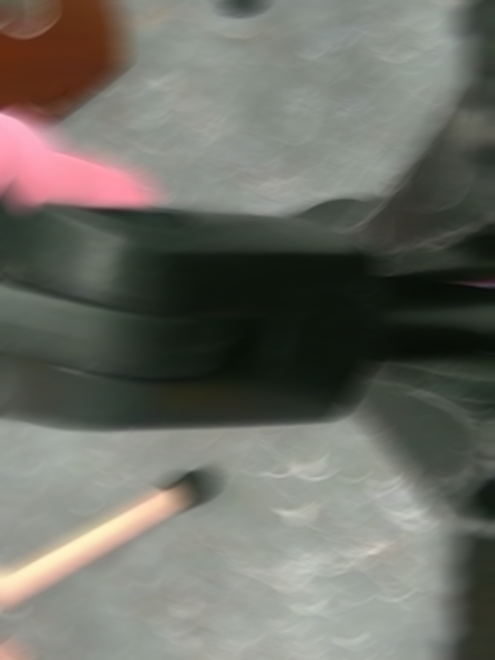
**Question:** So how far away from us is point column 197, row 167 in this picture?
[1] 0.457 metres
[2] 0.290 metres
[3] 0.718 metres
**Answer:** [1]

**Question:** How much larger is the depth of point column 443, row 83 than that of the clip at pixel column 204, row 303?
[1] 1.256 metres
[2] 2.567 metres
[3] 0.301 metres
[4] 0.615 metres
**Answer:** [3]

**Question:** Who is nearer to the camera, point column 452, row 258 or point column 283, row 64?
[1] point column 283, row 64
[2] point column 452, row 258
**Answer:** [2]

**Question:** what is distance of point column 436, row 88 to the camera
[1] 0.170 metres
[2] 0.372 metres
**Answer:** [2]

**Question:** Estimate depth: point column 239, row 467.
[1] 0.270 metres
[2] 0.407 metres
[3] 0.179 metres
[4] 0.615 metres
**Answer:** [2]

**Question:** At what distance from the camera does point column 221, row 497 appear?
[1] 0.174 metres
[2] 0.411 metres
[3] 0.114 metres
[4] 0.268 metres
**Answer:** [2]

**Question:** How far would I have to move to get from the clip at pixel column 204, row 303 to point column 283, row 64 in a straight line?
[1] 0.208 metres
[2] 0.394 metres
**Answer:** [2]

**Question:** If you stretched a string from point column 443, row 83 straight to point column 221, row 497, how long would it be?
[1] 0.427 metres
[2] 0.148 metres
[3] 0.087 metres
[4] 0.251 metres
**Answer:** [4]

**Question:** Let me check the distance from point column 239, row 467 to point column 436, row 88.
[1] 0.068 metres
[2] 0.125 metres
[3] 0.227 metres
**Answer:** [3]

